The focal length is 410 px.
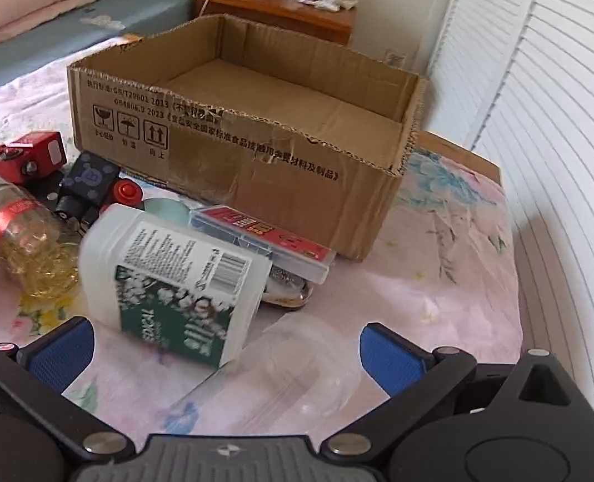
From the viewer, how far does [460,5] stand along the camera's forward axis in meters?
1.148

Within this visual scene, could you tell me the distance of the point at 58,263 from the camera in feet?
0.653

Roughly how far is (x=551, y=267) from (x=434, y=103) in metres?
0.986

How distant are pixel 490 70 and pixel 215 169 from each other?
830 millimetres

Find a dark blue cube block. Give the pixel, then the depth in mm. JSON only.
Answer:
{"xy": [90, 180], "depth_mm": 231}

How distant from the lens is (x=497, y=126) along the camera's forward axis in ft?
2.288

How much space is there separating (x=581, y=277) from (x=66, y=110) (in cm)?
57.0

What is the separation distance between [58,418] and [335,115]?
0.407 meters

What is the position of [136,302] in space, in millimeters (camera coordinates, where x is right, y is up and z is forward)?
(-72, -29, 177)

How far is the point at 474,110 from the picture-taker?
894 mm

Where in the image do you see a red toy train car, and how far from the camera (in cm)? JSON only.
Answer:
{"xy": [29, 155], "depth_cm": 24.8}

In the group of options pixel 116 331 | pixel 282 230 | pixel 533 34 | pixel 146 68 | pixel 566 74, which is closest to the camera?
pixel 116 331

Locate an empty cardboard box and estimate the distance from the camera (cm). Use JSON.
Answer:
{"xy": [243, 125], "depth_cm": 24.4}

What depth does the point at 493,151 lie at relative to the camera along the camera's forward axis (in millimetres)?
694

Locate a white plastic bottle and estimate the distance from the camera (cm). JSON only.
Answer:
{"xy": [176, 280], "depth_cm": 16.8}

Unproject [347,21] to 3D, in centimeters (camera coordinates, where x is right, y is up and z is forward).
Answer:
(16.7, 63.5, 109.3)

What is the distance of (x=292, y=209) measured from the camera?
0.890 feet

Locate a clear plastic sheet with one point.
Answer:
(298, 375)

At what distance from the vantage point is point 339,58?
43.2 cm

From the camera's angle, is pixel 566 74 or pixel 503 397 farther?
pixel 566 74

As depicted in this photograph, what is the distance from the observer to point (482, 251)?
33.2cm

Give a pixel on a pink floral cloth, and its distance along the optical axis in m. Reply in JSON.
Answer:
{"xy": [437, 291], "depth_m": 0.283}

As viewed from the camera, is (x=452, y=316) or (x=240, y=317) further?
(x=452, y=316)
